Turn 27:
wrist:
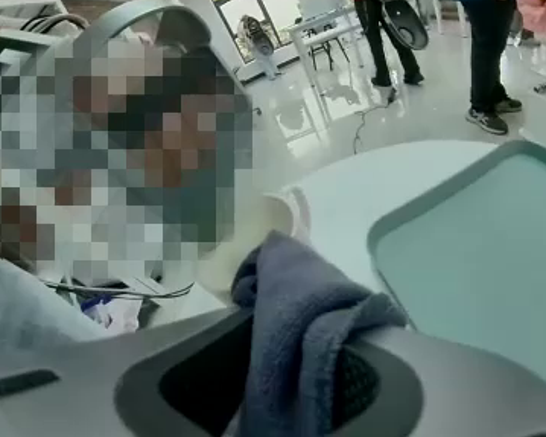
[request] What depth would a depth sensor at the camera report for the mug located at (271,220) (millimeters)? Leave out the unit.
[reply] 176
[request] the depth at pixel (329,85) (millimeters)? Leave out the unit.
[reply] 2299
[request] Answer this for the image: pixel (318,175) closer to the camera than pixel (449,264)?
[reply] No
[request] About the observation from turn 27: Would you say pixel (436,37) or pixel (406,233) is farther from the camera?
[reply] pixel (436,37)
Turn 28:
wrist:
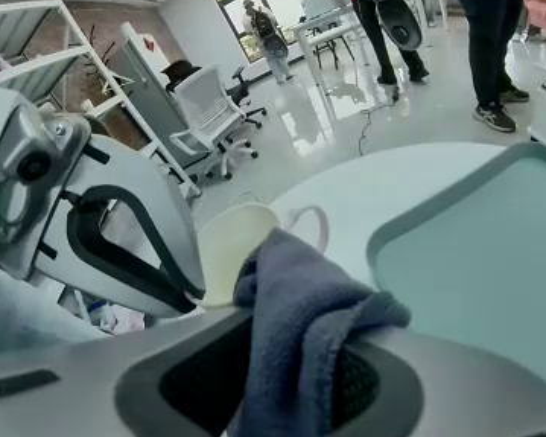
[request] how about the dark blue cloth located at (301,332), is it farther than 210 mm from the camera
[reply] No
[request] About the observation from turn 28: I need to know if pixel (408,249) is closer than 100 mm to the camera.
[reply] No
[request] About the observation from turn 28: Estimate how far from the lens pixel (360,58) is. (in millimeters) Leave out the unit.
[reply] 2503
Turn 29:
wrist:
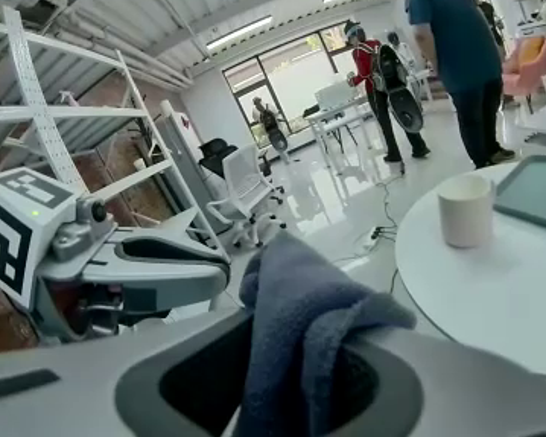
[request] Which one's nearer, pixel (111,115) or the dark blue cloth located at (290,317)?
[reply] dark blue cloth located at (290,317)
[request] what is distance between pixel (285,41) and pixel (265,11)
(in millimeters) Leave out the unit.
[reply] 921
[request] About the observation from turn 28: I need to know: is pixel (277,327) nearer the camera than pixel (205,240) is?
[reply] Yes
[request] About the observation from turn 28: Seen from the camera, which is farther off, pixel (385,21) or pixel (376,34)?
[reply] pixel (376,34)
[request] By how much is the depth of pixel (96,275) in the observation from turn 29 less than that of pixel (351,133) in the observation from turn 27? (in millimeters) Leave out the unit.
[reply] 1419
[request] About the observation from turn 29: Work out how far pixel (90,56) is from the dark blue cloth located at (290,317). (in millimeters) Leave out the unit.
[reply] 1669
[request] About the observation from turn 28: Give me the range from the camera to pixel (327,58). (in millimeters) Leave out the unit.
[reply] 2855
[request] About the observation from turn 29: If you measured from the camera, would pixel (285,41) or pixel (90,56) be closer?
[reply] pixel (90,56)
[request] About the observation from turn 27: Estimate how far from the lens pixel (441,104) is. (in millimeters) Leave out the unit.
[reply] 1303
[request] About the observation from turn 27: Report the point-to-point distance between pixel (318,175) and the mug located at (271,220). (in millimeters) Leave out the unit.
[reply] 167
